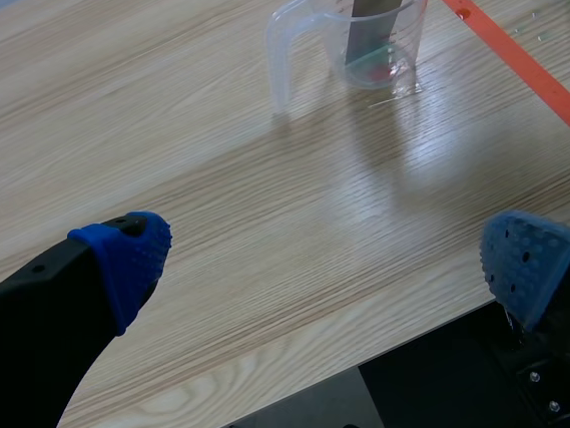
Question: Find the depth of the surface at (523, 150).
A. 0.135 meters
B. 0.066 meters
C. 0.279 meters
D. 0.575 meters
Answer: C

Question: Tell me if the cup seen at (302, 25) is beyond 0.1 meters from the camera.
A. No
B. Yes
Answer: B

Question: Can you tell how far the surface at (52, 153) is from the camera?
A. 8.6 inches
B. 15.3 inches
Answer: B

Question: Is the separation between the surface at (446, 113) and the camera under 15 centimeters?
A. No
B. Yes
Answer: A

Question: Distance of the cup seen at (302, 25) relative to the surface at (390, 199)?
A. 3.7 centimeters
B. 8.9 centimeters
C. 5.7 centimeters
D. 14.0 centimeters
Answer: D

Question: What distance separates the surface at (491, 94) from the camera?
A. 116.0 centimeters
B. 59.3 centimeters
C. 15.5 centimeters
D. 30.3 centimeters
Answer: D

